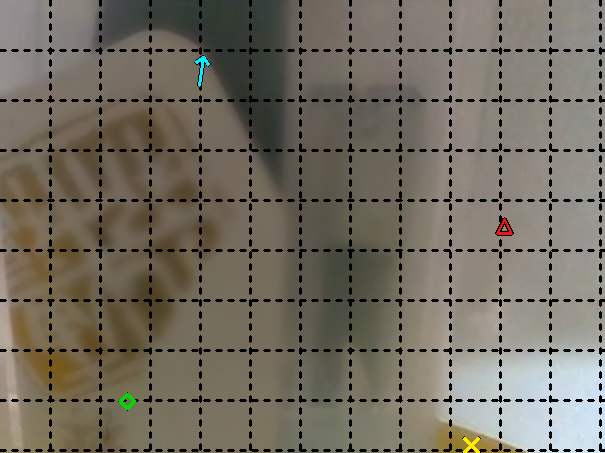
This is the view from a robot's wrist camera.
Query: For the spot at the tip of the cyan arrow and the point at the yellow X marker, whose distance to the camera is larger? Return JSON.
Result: {"value": "point at the yellow X marker"}
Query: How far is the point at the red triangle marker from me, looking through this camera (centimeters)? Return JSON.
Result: {"value_cm": 10.2}
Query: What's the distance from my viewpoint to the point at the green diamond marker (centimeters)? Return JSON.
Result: {"value_cm": 6.8}
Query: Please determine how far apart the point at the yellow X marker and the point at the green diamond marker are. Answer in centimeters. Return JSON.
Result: {"value_cm": 3.7}
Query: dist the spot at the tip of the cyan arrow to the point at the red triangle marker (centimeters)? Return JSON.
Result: {"value_cm": 5.3}
